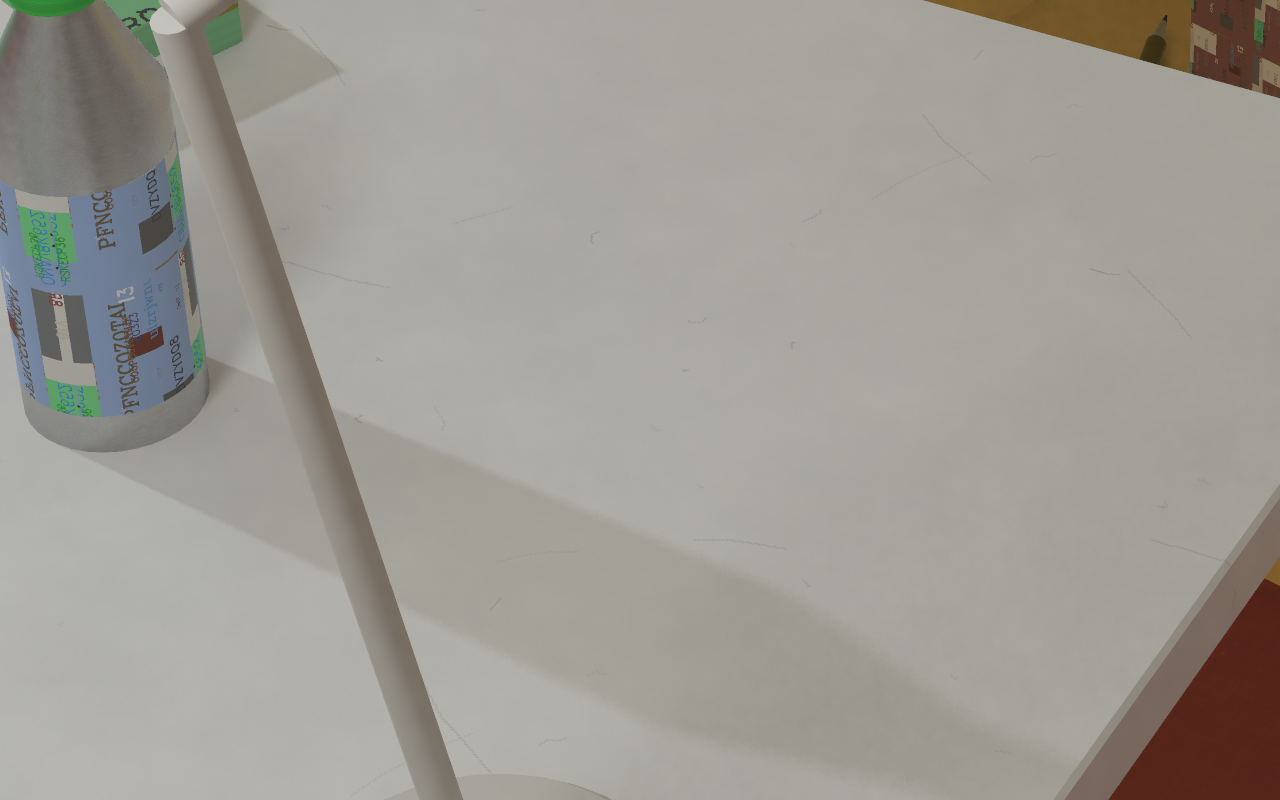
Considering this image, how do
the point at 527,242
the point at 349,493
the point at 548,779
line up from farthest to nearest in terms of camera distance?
the point at 527,242
the point at 548,779
the point at 349,493

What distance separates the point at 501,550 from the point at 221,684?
103 mm

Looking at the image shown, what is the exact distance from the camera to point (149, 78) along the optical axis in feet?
4.959

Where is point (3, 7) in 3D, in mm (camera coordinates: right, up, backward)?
(-229, 141, -1732)

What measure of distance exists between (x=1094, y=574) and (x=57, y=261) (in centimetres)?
34.2

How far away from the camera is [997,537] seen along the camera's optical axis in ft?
4.978

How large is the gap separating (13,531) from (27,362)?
58 millimetres

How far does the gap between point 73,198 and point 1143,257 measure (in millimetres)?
368

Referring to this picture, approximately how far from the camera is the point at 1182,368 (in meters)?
1.579

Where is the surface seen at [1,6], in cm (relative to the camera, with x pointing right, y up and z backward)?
(-23.0, 14.2, -173.3)

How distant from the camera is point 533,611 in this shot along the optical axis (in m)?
1.501

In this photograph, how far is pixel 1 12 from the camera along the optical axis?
5.675 feet

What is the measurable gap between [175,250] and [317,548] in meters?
0.107

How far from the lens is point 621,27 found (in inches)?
68.87

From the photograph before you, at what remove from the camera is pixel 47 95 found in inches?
58.82

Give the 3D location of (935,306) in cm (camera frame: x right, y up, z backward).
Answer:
(9.9, 3.1, -161.1)

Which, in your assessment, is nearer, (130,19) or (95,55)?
(95,55)

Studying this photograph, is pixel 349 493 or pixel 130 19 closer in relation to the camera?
pixel 349 493

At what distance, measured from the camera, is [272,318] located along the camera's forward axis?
1.206 metres

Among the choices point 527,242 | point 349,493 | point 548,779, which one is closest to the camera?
point 349,493

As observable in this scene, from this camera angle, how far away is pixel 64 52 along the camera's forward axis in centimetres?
149.1

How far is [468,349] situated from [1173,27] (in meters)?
1.270

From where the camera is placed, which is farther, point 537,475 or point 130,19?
point 130,19
